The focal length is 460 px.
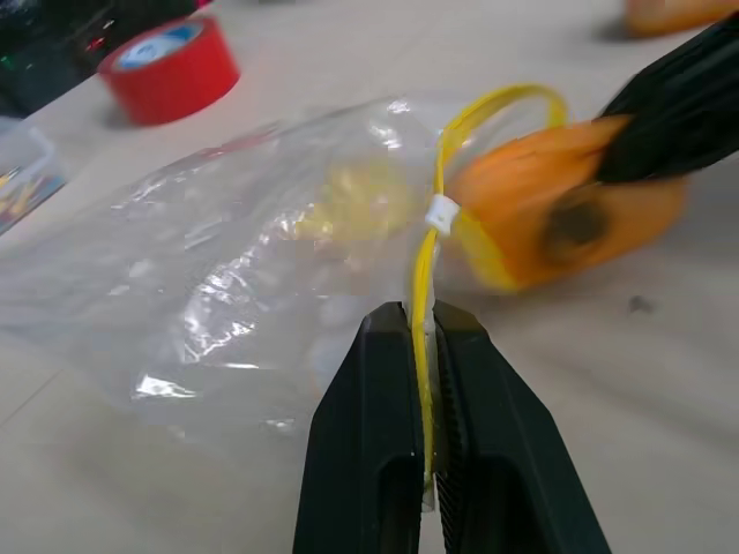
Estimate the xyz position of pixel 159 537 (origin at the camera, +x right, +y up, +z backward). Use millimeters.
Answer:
(-63, -76, -135)

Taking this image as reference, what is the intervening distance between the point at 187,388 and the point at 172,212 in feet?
0.409

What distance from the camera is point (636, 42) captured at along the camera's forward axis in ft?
0.821

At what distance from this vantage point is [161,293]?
0.206 m

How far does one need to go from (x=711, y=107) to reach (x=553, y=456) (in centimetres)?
11.3

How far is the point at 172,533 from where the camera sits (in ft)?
0.442

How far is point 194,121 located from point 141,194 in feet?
0.309

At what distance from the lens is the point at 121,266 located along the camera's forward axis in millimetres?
232

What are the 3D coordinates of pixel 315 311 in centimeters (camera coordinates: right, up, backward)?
(-2.1, -1.1, -17.7)

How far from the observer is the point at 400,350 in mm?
74

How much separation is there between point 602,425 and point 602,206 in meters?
0.063

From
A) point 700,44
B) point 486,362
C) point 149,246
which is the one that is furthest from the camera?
point 149,246

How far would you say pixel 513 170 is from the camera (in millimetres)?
136

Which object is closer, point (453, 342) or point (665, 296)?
point (453, 342)

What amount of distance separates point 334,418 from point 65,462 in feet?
0.485

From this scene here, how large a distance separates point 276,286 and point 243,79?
265 millimetres

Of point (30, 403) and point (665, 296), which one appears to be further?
point (30, 403)

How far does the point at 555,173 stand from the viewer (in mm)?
134

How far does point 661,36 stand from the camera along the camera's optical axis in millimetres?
250

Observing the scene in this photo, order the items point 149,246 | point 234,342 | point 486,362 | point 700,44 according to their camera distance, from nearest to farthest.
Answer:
point 486,362 < point 700,44 < point 234,342 < point 149,246

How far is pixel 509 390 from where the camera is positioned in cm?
6.8

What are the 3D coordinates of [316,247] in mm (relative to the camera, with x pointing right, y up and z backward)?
(-23, 15, -197)

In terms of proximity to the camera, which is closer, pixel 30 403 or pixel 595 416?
pixel 595 416
